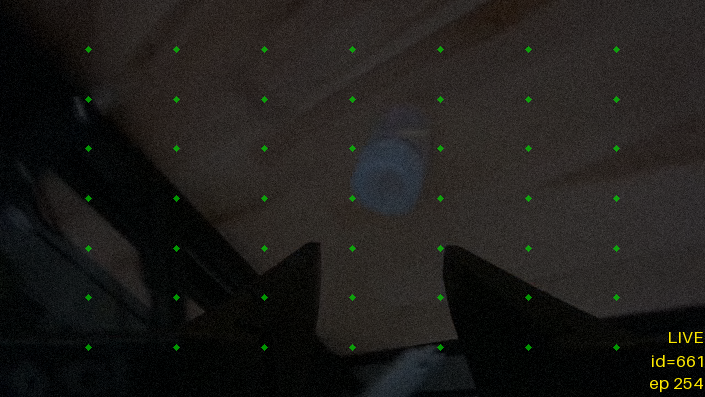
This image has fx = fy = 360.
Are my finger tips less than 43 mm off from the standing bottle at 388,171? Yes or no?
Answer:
No
